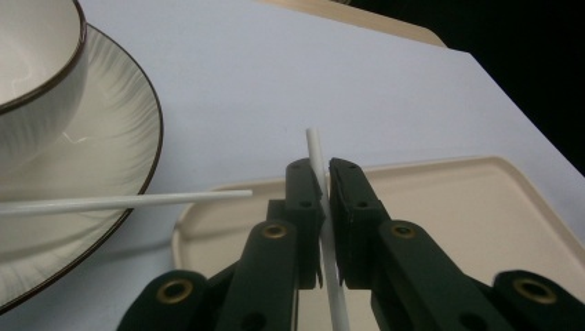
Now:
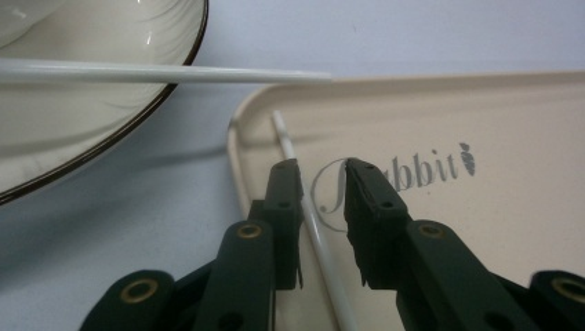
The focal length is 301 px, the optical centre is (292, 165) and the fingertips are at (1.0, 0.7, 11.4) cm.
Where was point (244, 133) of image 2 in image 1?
[187, 229]
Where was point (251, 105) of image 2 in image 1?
[194, 209]
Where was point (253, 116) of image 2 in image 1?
[195, 215]
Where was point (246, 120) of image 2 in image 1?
[189, 220]
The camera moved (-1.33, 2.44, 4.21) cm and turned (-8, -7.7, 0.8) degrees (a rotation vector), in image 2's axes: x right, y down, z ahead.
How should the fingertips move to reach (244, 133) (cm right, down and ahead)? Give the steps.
Same point in image 1: (187, 229)
Lens distortion: small
With the camera's turn undone = (187, 229) rotated by (8, 7.7, -0.8) degrees = (233, 186)
Parallax in y = 186 - 133 = 53 px
Pixels from centre = 186 - 165 = 21 px
Depth = (focal length * move down - pixels from centre * move ahead) / parallax = (301 * 2.44 - 21 * 4.21) / 53 = (734.44 - 88.41) / 53 = 646.03 / 53 = 12.2 cm
Right of the camera = (x - centre x) * depth / focal length = (244 - 292) * 12.2 / 301 = -1.9 cm
Down from the camera = (y - centre y) * depth / focal length = (133 - 165) * 12.2 / 301 = -1.3 cm
From the fingertips = (right, down, depth) - fingertips = (-1.9, -1.3, 12.2) - (1.0, 0.7, 11.4) = (-2.9, -2.0, 0.8) cm
Between the fingers? maybe
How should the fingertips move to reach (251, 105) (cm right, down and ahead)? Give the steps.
Same point in image 1: (194, 209)
Lens distortion: small
With the camera's turn undone = (194, 209) rotated by (8, 7.7, -0.8) degrees = (238, 167)
Parallax in y = 167 - 105 = 62 px
Pixels from centre = 167 - 165 = 2 px
Depth = (focal length * move down - pixels from centre * move ahead) / parallax = (301 * 2.44 - 2 * 4.21) / 62 = (734.44 - 8.42) / 62 = 726.02 / 62 = 11.7 cm
Right of the camera = (x - centre x) * depth / focal length = (251 - 292) * 11.7 / 301 = -1.6 cm
Down from the camera = (y - centre y) * depth / focal length = (105 - 165) * 11.7 / 301 = -2.3 cm
From the fingertips = (right, down, depth) - fingertips = (-1.6, -2.3, 11.7) - (1.0, 0.7, 11.4) = (-2.6, -3.0, 0.3) cm
Between the fingers? no
